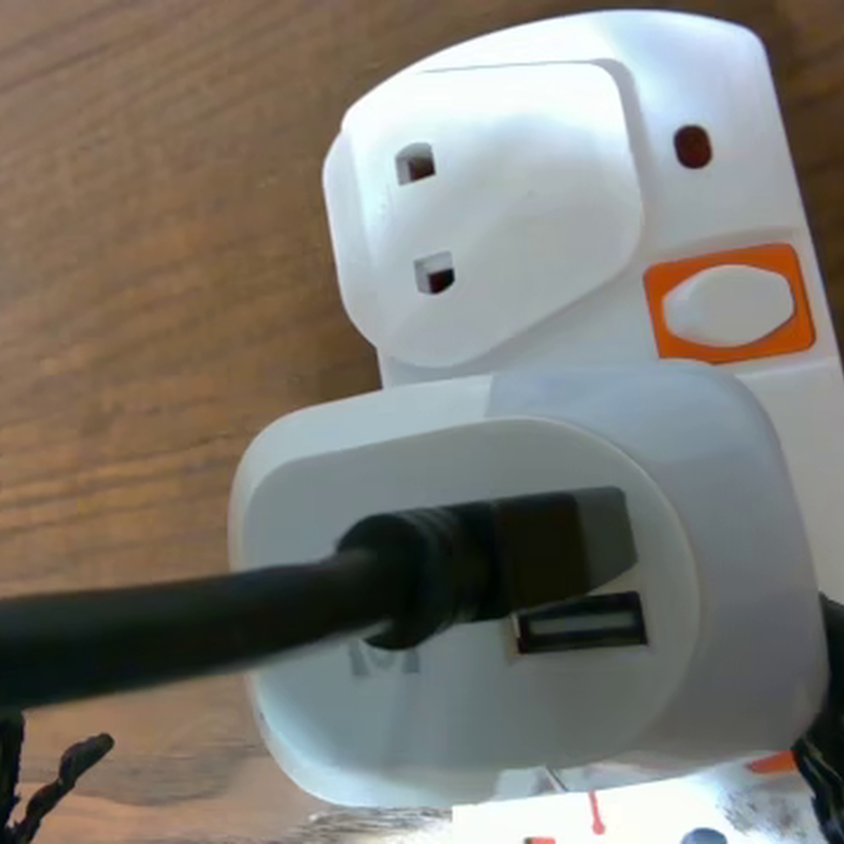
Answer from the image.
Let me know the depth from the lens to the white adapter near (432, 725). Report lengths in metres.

roughly 0.085 metres

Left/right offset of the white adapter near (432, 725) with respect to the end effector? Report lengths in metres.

right by 0.007 metres

